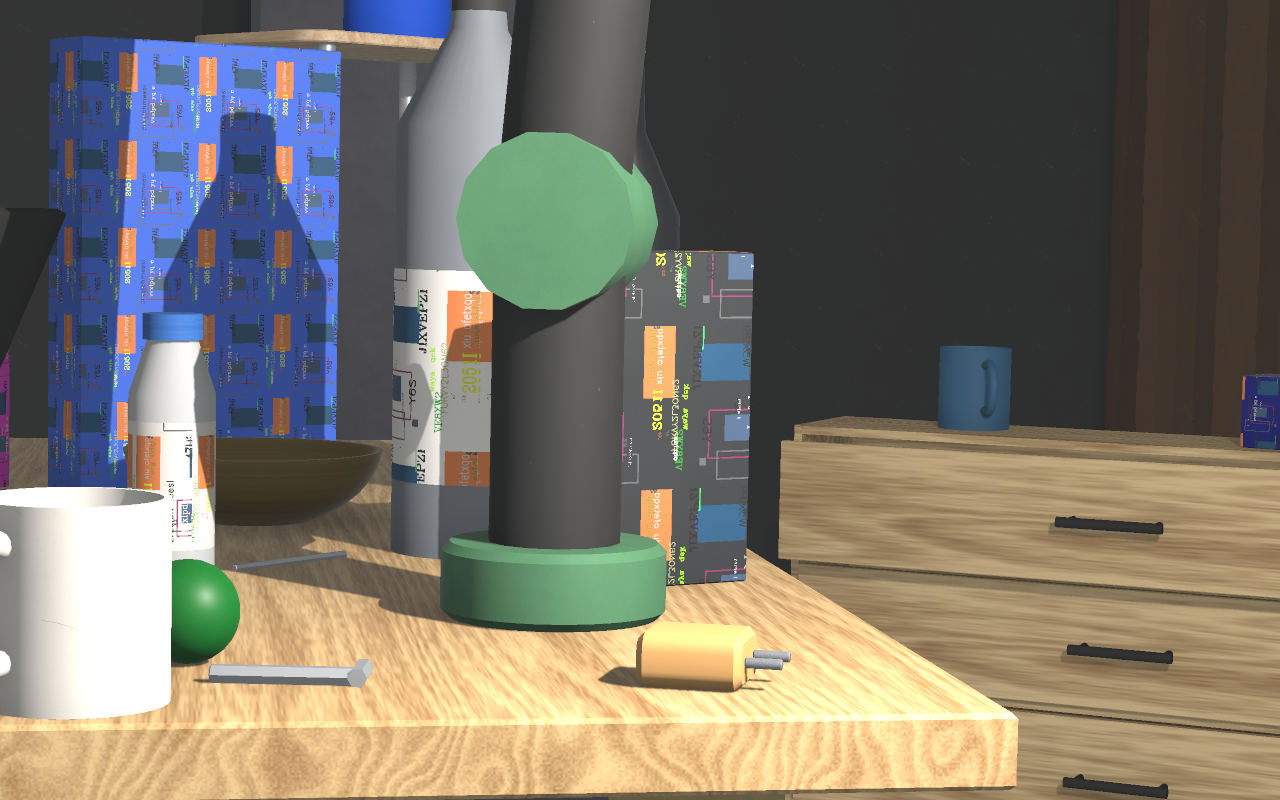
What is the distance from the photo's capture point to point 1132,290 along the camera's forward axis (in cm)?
511.5

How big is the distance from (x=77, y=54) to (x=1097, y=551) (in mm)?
1430

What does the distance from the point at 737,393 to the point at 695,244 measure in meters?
3.559

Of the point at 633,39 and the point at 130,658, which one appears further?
the point at 633,39

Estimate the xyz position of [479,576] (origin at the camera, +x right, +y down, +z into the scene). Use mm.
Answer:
(-72, 79, 1180)

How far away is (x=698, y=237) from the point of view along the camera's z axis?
4889 millimetres

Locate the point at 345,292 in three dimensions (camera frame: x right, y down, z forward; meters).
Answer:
(-0.446, -0.163, 3.984)

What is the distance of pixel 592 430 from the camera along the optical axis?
1192 millimetres

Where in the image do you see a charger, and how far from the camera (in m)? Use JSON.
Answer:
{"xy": [702, 656], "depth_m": 1.033}

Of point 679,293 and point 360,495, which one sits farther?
point 360,495

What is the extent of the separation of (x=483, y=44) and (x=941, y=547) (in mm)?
1475

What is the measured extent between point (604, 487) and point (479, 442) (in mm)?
217

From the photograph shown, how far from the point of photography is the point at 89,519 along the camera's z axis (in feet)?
3.122

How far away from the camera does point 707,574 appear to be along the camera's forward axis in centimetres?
133.9

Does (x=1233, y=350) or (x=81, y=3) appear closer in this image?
(x=81, y=3)

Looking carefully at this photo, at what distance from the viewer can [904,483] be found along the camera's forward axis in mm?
2801

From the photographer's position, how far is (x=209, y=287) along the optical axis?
1.654m

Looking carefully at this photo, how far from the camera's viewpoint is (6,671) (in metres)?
0.955

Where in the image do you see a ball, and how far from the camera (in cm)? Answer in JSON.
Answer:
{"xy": [201, 611], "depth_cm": 105.5}
